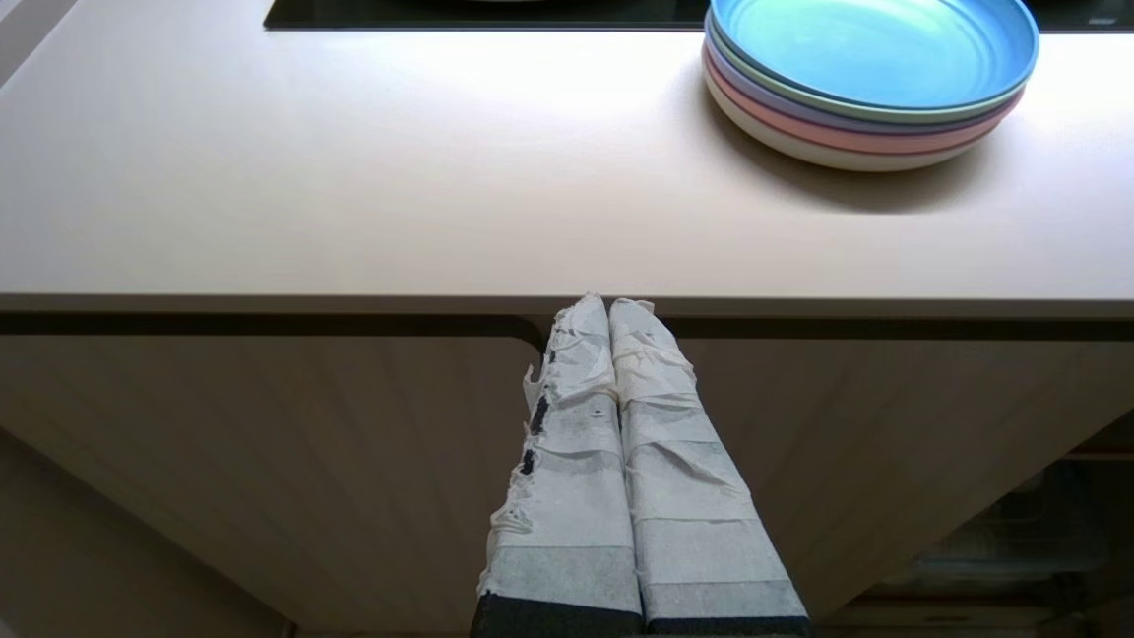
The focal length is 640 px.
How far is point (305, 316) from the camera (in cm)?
37.3
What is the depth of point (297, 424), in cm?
47.0
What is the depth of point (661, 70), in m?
0.467
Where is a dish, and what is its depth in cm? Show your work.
Pixel: (892, 53)
Opposite edges: (737, 54), (1037, 54)
Size in pixels = 1037 − 737 = 300 px
True size ≈ 18.2 cm
Distance from the camera = focal length × true size ÷ size in pixels = 640 × 18.2 ÷ 300 = 38.8 cm
